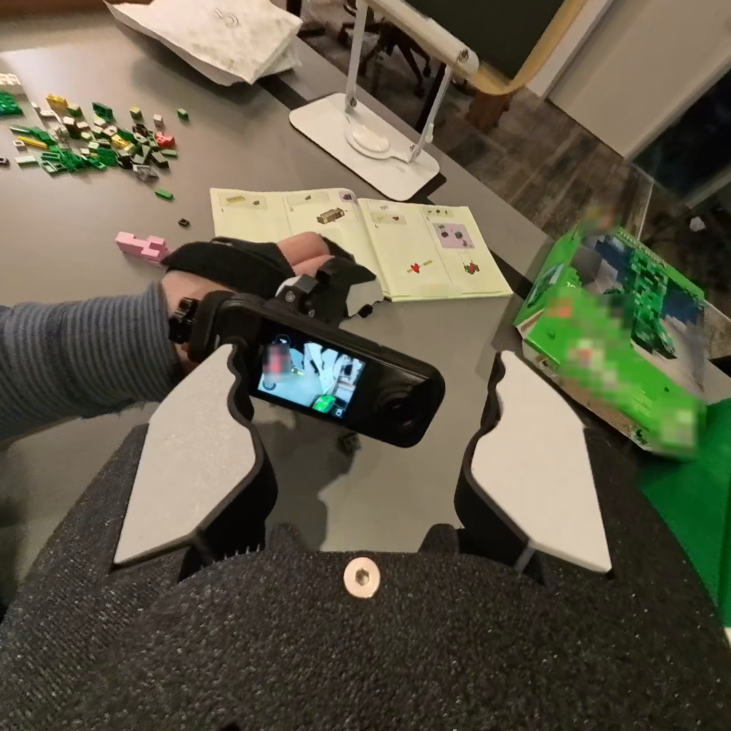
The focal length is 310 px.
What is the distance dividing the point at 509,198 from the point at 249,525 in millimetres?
2305

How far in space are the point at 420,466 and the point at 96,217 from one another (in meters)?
0.414

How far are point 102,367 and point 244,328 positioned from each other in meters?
0.112

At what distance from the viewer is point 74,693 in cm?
4.1

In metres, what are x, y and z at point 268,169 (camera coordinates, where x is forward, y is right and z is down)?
(0.414, -0.131, -0.264)

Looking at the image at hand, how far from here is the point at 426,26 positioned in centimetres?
34.7

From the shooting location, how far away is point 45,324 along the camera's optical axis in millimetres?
168

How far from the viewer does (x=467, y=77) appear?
0.367m

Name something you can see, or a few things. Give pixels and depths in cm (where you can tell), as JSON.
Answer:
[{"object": "paper bag", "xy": [213, 35], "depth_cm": 42.5}, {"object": "pink assembly", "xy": [140, 245], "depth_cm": 29.6}, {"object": "green baseplate", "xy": [688, 494], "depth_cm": 30.5}, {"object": "green set box", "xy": [617, 340]}]

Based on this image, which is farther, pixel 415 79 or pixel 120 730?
pixel 415 79

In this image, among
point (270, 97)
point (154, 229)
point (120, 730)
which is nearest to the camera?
point (120, 730)

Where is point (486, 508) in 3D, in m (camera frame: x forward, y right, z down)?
(0.066, 0.026, 0.031)

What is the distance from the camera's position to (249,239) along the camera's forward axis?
0.357 meters

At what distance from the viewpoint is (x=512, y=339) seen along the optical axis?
42.1 cm

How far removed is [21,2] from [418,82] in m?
2.380

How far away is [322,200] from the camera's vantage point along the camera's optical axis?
40.5 centimetres

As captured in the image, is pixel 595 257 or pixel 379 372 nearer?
pixel 379 372

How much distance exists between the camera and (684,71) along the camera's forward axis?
91.56 inches
